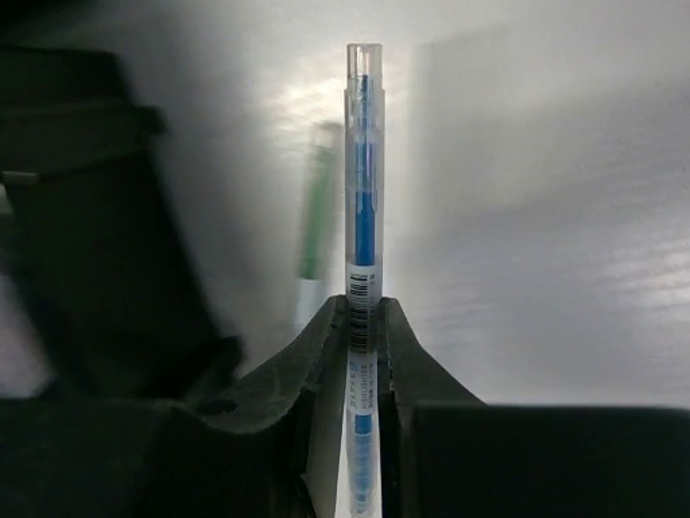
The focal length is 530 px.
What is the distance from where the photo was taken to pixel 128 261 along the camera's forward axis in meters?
0.166

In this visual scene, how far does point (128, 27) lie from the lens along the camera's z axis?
0.181m

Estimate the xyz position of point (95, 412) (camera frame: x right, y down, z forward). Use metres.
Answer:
(-0.016, 0.010, 0.035)

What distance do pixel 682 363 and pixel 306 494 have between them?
0.510ft

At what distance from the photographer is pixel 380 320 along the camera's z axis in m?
0.130

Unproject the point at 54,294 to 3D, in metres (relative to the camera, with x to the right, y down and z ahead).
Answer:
(-0.071, 0.009, 0.134)

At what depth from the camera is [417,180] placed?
17.5 centimetres

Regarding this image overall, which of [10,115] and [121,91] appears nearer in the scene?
[10,115]

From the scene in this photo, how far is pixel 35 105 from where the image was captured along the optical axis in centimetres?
13.8

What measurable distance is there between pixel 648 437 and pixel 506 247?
0.149 meters

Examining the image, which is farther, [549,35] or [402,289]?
[402,289]

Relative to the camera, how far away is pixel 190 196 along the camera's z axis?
0.197 metres

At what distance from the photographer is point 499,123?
16.3 cm

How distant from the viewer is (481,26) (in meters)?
0.155

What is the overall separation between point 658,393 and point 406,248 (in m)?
0.103

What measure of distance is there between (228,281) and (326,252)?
0.042 metres

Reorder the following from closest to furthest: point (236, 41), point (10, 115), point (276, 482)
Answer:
point (276, 482), point (10, 115), point (236, 41)

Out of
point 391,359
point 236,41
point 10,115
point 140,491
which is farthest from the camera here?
point 236,41

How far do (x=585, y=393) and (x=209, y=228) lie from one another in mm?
150

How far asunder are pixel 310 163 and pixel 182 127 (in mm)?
48

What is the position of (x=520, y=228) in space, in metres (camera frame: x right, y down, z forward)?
(0.059, -0.010, 0.172)

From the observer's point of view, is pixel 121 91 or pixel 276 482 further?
pixel 121 91

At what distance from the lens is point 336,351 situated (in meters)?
0.118
